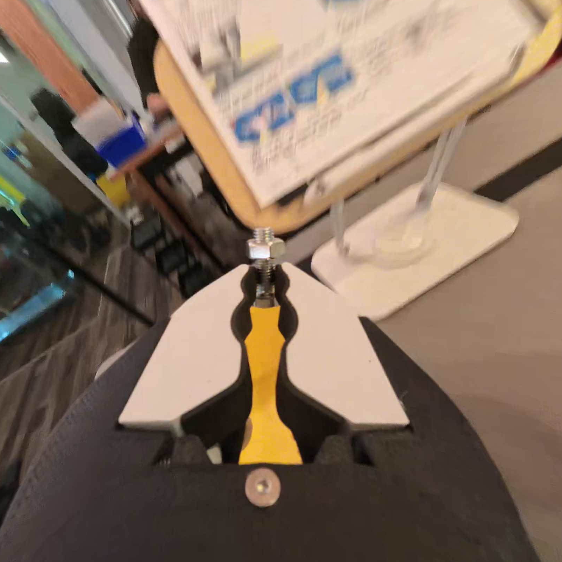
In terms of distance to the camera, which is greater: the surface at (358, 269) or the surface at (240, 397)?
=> the surface at (358, 269)
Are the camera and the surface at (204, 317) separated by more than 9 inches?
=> no
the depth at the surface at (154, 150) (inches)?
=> 49.6 inches
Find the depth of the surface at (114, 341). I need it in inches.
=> 99.0 inches
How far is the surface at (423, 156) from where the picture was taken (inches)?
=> 20.4 inches
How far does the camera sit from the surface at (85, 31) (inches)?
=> 103.3 inches
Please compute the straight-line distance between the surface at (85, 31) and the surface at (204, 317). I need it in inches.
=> 153.3 inches
